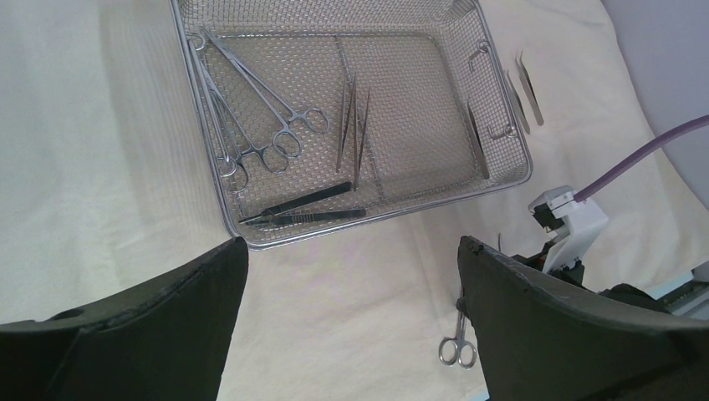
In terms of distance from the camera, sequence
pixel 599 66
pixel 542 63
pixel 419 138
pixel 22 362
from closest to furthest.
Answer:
pixel 22 362
pixel 419 138
pixel 542 63
pixel 599 66

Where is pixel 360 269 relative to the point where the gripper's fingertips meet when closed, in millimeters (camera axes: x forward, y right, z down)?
(234, 6, 54)

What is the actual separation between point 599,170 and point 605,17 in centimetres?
32.7

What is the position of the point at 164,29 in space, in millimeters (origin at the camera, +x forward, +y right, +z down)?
(352, -190, -171)

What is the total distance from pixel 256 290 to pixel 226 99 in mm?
192

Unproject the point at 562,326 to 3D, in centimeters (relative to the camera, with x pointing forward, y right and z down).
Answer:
(7.4, 4.3, 2.6)

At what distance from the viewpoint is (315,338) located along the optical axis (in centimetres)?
35.1

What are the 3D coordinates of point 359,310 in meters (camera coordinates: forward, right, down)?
(0.374, 0.004, 0.113)

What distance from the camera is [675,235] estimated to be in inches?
24.38

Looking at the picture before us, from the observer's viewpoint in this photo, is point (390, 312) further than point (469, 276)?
Yes

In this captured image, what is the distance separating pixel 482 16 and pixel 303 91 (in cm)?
24.2

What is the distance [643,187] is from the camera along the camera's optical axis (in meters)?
0.61

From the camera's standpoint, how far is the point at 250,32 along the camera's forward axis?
0.39 meters

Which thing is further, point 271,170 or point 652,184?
point 652,184

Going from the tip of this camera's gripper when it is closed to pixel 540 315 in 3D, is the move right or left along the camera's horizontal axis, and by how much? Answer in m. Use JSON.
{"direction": "right", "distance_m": 0.045}

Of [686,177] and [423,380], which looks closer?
[423,380]

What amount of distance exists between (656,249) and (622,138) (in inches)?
7.68

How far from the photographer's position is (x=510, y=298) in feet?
0.33

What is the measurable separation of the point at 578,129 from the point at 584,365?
0.62m

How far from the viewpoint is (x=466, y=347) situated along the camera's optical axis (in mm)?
414

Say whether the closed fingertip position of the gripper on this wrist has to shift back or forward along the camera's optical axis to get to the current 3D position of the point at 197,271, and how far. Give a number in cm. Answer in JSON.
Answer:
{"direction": "back", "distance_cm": 4.5}

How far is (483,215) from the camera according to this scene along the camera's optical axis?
18.23 inches

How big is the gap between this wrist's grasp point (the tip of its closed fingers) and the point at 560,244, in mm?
225

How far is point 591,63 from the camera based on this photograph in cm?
62.5

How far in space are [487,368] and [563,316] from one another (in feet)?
0.18

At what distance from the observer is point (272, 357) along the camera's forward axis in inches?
13.08

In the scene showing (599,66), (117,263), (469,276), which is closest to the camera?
(469,276)
